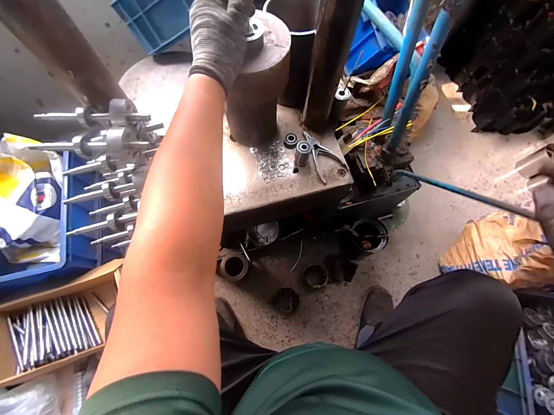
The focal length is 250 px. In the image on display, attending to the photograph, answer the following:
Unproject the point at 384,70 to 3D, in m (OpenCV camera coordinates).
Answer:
(0.291, -0.370, 0.665)

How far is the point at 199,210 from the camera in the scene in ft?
0.80

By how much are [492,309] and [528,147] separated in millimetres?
1131

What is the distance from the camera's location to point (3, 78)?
0.85 metres

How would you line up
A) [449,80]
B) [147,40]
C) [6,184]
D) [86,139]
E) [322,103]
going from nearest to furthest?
[86,139], [322,103], [147,40], [6,184], [449,80]

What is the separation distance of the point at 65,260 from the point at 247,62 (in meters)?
0.69

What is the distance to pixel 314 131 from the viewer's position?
1.975 feet

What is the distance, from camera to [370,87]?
2.275 feet

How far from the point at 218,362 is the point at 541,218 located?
0.36 metres

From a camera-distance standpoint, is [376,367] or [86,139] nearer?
[86,139]

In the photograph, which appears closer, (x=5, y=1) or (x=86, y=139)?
(x=5, y=1)

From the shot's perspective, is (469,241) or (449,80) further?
(449,80)

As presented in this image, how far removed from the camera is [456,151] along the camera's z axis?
1120mm

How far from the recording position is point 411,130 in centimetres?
102.9

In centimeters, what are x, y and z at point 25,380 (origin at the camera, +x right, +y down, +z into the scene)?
(-69.5, 47.8, 68.0)

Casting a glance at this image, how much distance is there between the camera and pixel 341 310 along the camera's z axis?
0.87m

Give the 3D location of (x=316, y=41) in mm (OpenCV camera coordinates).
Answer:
(67, -285, 422)

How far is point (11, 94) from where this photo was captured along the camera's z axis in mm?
904

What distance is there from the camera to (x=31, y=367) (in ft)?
2.21

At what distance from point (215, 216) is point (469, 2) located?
1.54 metres

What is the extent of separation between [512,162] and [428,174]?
0.39m

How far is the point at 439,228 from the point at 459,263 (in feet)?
0.55

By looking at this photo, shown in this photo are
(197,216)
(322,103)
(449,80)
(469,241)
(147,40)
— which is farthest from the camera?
(449,80)
